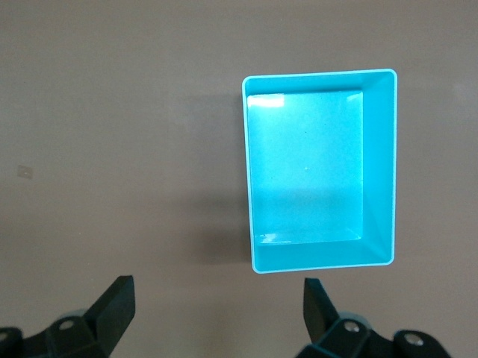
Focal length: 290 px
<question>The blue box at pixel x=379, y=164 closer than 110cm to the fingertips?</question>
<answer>Yes</answer>
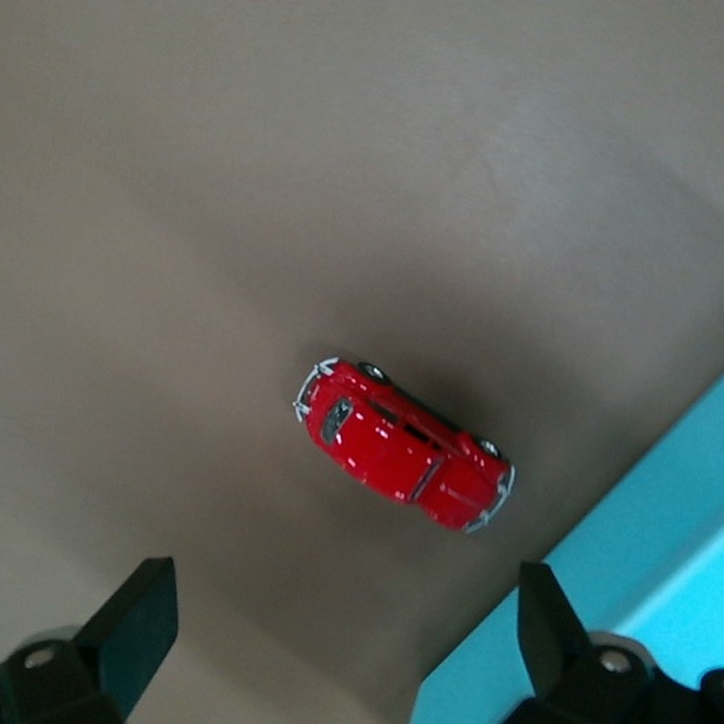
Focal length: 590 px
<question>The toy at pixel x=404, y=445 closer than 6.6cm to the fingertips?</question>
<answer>No</answer>
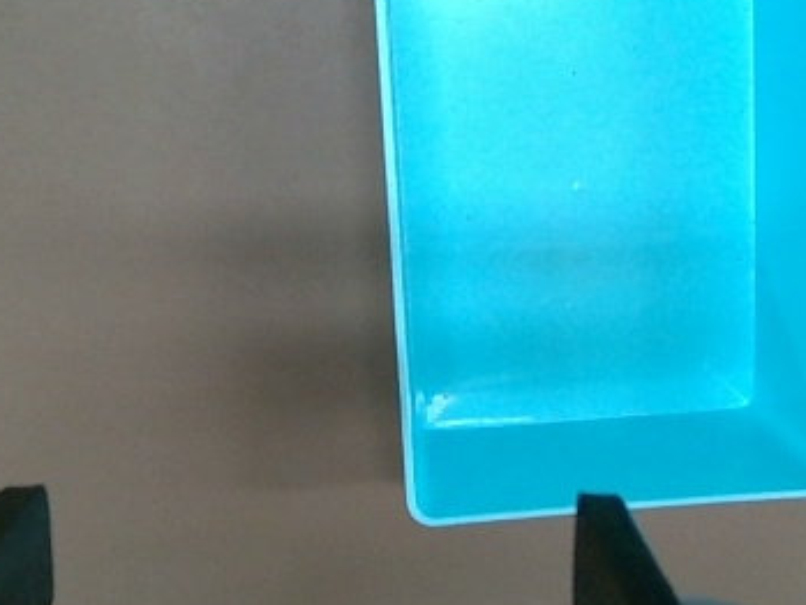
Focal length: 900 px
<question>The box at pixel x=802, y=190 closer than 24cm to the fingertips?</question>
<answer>No</answer>
